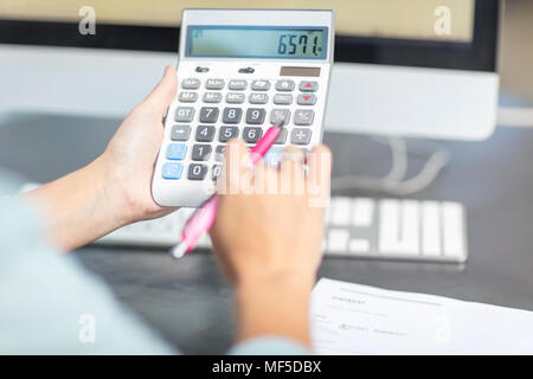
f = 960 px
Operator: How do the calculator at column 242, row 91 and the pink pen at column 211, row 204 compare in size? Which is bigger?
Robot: the calculator
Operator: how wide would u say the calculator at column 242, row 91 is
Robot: 0.138 m
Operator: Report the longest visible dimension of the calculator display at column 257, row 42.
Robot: 0.115 m
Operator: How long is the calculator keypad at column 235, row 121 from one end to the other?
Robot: 0.131 m
